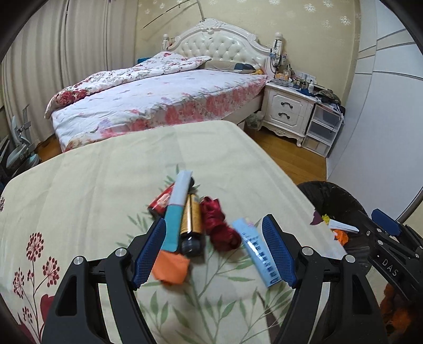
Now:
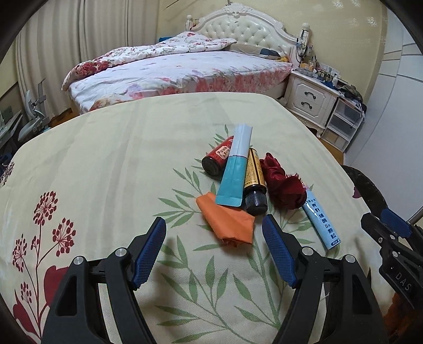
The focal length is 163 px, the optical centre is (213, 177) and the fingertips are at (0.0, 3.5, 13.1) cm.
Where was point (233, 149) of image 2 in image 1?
[172, 197]
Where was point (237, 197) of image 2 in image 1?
[173, 243]
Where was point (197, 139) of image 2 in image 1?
[149, 183]
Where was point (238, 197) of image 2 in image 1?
[173, 243]
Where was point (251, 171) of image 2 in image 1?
[187, 218]
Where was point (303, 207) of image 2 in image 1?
[244, 245]
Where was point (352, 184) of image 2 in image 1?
[312, 209]
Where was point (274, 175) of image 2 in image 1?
[210, 220]
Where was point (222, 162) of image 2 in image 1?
[162, 211]
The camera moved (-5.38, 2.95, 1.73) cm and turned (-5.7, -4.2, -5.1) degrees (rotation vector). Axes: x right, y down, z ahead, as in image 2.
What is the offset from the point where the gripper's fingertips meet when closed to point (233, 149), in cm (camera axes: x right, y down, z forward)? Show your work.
Same point in image 1: (172, 197)
Lens distortion: small
Without the rotation = (172, 197) rotated by (5.7, 4.2, 5.1) degrees = (184, 177)
Parallax in x = 184 - 233 = -49 px
Pixels from centre = 184 - 213 = -29 px
Depth = (focal length × move right - pixels from centre × move ahead) / parallax = (163 × (-5.38) - (-29) × 1.73) / (-49) = (-876.94 - (-50.17)) / (-49) = -826.77 / (-49) = 16.9 cm
Right of the camera = (x - centre x) × depth / focal length = (233 - 213) × 16.9 / 163 = 2.1 cm
Down from the camera = (y - centre y) × depth / focal length = (149 - 177) × 16.9 / 163 = -2.9 cm
Offset = (right, down, depth) - fingertips = (2.1, -2.9, 16.9) - (0.0, 3.5, 13.1) = (2.1, -6.4, 3.8) cm
Between the fingers? no
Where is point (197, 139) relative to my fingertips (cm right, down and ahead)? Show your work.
Same point in image 1: (149, 183)
Lens distortion: too large to triangulate
Depth ≈ 21.0 cm
Right of the camera ≈ -2.2 cm
Down from the camera ≈ -5.0 cm
Offset = (right, down, depth) - fingertips = (-2.2, -5.0, 21.0) - (0.0, 3.5, 13.1) = (-2.2, -8.5, 7.9) cm
Between the fingers? no
